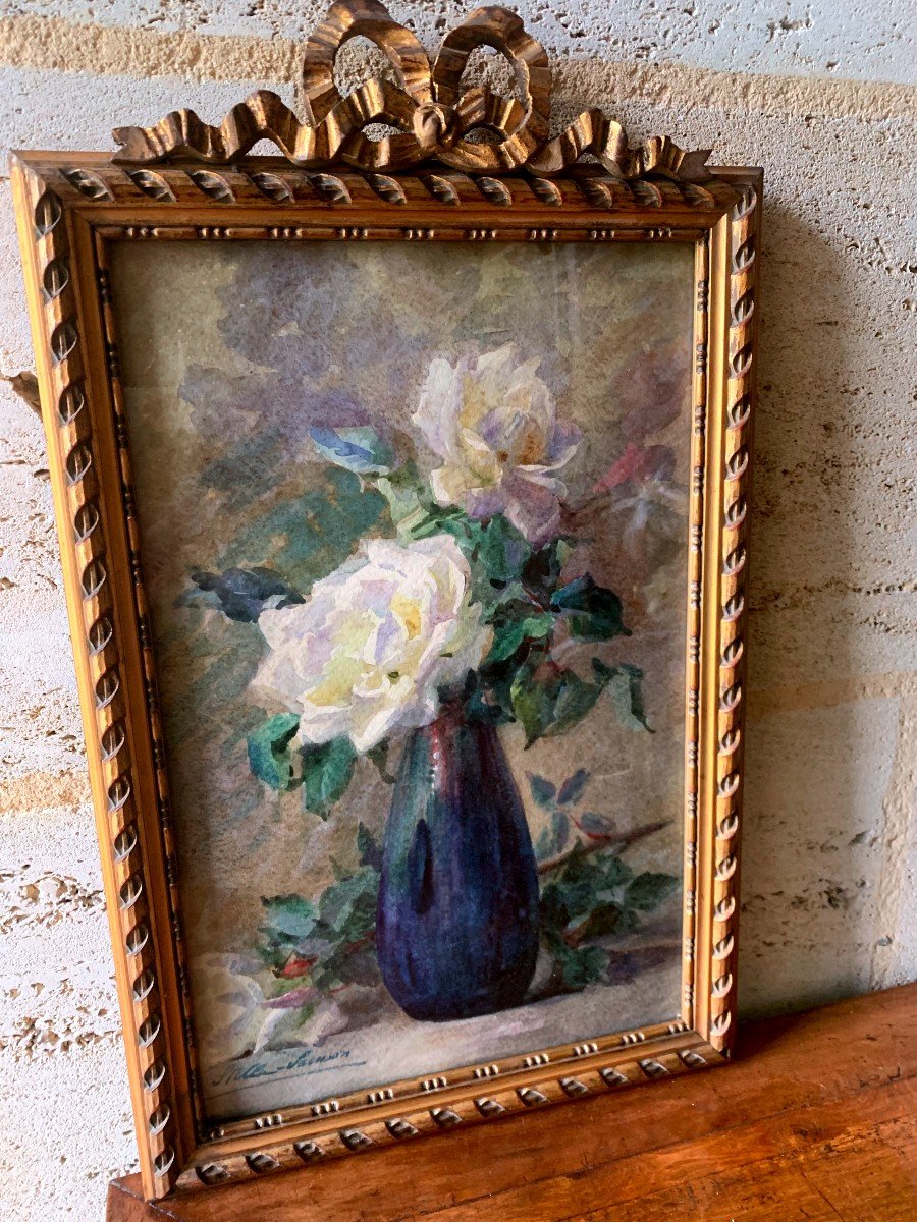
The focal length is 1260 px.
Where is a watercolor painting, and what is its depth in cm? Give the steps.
Pixel: (412, 647)
Opposite edges: (399, 243), (424, 1068)
Size in the image = √((424 − 399)² + (1068 − 243)²) = 825 px
True size ≈ 38.0 cm
Depth = focal length × true size / size in the image = 1260 × 38.0 / 825 = 58.0 cm
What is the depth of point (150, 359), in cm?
52.4
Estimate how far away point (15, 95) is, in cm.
52.5
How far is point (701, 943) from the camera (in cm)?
65.3
